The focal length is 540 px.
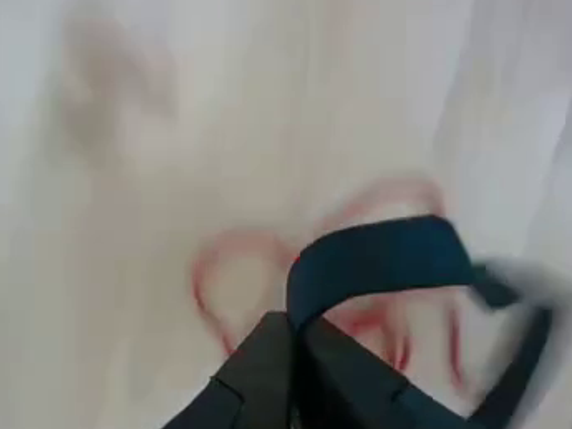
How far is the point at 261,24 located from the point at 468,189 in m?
0.096

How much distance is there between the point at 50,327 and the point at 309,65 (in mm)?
128

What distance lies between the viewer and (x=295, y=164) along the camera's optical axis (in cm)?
19.2

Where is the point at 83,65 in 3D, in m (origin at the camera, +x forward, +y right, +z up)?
(0.175, -0.068, 0.050)

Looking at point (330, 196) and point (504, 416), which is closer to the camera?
point (330, 196)

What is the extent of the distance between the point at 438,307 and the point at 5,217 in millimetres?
159

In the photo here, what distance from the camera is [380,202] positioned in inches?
7.87

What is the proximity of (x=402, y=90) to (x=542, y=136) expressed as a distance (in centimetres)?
5.7

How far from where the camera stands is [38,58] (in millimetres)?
172

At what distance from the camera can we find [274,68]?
0.617ft

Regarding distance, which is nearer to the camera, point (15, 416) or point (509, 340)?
point (15, 416)

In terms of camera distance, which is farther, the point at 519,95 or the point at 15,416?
the point at 519,95

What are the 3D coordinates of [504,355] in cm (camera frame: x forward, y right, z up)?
(21.5, 8.4, -5.5)

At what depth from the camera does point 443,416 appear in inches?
2.61

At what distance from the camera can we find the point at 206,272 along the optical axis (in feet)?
0.618

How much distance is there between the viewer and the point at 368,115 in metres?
0.196

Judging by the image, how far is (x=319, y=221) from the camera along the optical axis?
196 millimetres

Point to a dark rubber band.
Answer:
(378,254)
